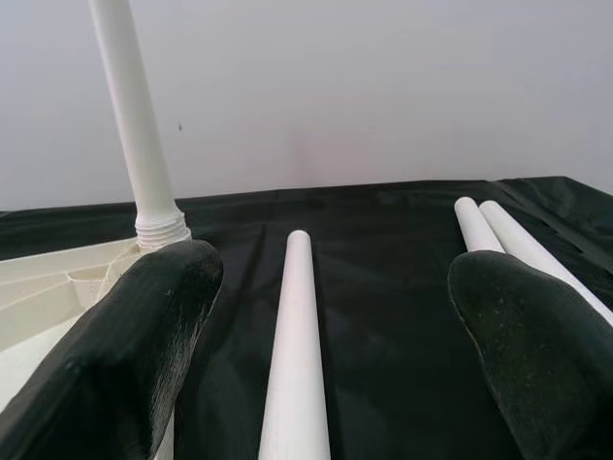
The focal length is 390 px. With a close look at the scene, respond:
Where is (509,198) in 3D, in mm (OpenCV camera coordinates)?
(286, -44, 544)

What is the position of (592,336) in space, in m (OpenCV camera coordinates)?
(0.044, 0.016, 0.060)

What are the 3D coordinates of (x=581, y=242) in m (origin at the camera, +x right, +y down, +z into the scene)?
(0.301, 0.013, 0.423)

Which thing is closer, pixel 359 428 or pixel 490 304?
pixel 490 304

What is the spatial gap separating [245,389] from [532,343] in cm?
19.7

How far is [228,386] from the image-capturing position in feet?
0.775

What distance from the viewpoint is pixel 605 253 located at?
1.305 feet

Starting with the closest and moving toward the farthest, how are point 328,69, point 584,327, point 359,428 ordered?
point 584,327
point 359,428
point 328,69

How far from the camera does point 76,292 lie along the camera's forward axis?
308mm

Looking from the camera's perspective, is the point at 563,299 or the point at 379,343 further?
the point at 379,343

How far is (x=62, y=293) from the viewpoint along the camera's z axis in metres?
0.302

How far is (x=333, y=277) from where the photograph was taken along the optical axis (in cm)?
36.0

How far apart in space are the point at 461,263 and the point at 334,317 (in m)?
0.209

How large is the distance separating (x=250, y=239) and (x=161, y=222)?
11.4 centimetres

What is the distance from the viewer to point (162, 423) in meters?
0.070

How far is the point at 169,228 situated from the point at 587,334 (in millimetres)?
347

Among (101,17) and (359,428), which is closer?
(359,428)

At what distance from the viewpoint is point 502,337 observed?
3.07 inches

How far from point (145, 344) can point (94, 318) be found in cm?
1.2

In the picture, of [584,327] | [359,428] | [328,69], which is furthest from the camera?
[328,69]

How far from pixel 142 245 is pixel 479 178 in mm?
510

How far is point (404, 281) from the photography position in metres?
0.352

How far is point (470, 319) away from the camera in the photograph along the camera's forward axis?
9.4cm
